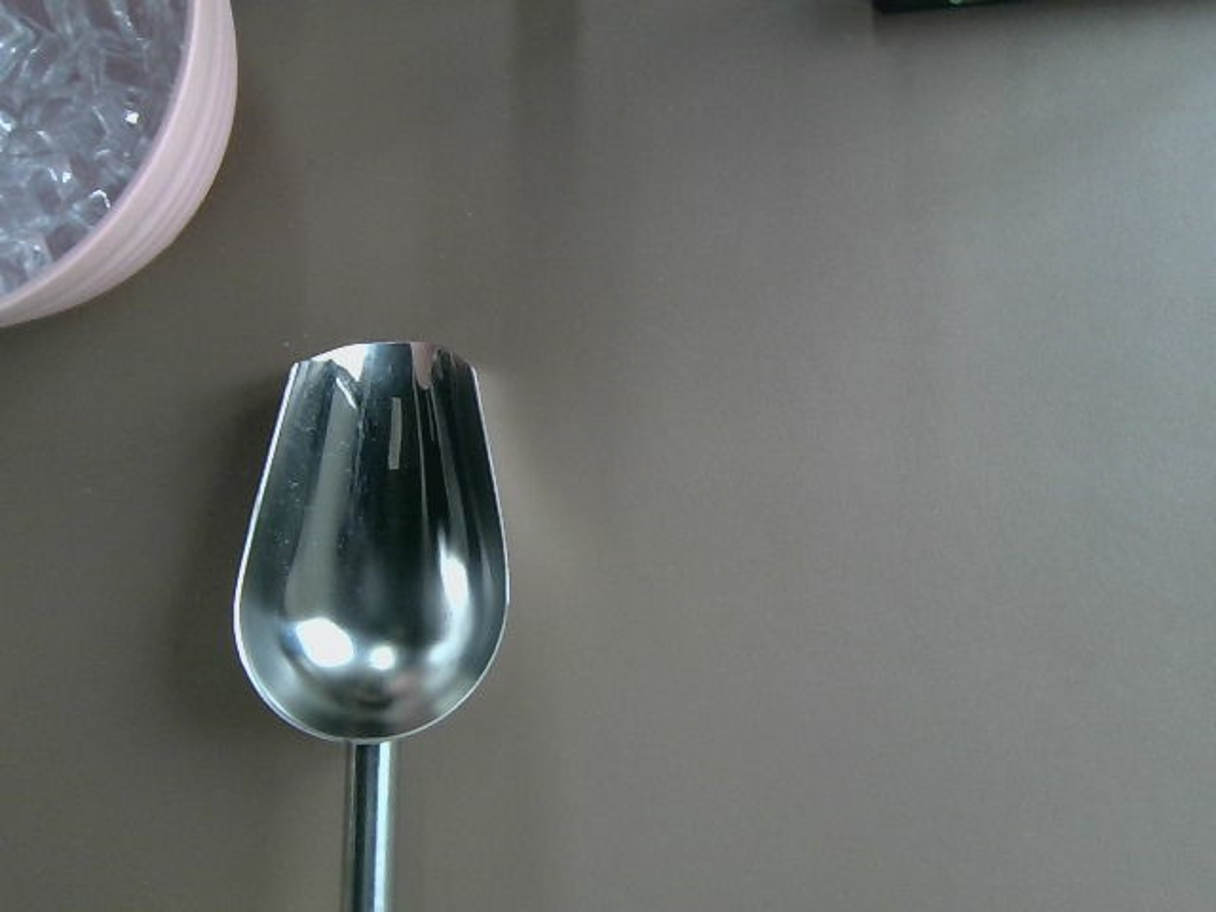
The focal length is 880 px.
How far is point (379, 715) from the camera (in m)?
0.313
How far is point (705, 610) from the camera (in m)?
0.346
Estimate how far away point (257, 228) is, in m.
0.350
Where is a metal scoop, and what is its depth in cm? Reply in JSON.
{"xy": [373, 565], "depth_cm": 33.2}
